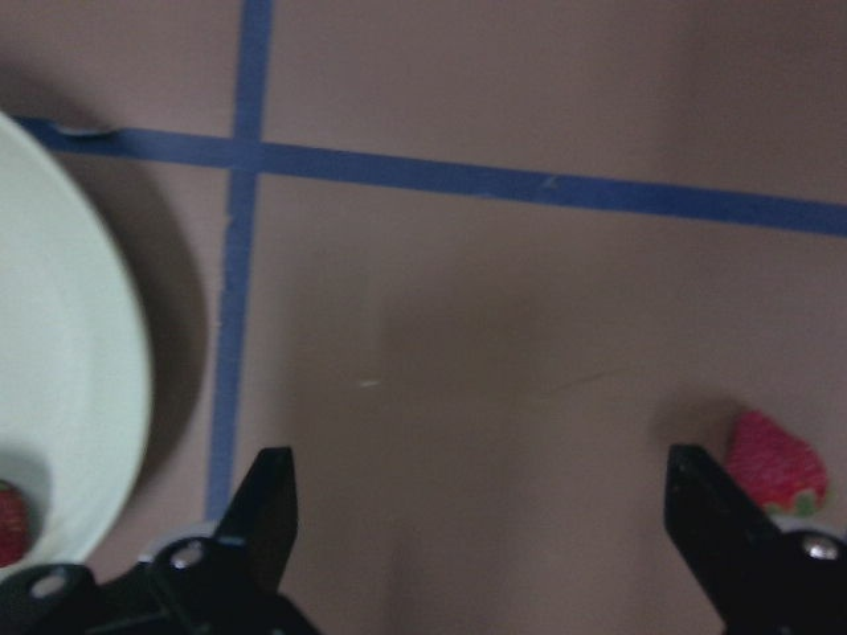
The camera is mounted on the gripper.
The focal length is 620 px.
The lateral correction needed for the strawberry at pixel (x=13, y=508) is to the left.
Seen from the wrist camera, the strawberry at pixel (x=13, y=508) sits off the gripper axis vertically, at 4.0 centimeters down.
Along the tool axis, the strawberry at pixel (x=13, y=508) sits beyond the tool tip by 4.6 centimeters.
